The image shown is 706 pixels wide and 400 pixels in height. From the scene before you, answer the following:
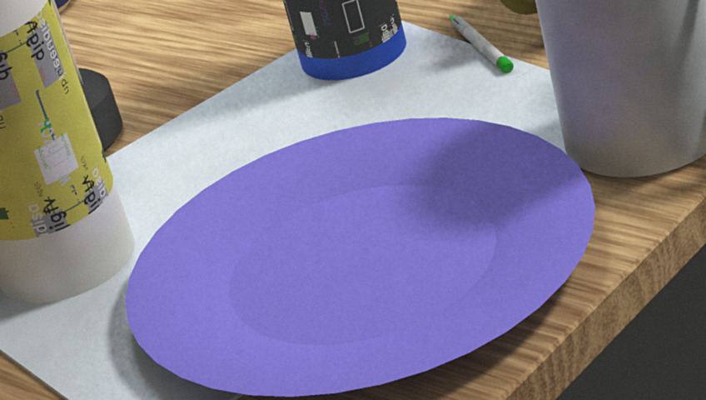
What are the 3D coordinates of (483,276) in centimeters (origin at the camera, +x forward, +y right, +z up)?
(88.0, 6.2, -3.6)

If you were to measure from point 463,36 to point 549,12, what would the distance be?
21.0 cm

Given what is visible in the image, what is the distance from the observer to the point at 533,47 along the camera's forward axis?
1079 mm

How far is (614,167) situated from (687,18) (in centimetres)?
8.6

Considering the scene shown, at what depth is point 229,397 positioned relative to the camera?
852mm

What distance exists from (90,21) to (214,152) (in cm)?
24.7

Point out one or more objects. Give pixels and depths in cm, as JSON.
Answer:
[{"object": "plate", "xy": [360, 257], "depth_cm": 92.0}]

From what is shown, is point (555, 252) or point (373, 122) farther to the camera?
point (373, 122)

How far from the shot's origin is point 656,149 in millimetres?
921

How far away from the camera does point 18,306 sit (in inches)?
37.94

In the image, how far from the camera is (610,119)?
3.006 ft

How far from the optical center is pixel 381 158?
3.232 feet

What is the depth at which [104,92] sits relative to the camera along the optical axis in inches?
42.79

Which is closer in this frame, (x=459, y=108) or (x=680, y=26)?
(x=680, y=26)

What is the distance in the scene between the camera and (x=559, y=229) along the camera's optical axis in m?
0.883

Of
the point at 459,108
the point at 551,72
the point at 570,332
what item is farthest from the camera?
the point at 459,108

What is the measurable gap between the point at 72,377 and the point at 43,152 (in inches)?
4.50

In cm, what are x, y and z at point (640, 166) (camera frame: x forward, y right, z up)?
(92.7, 14.5, 1.7)
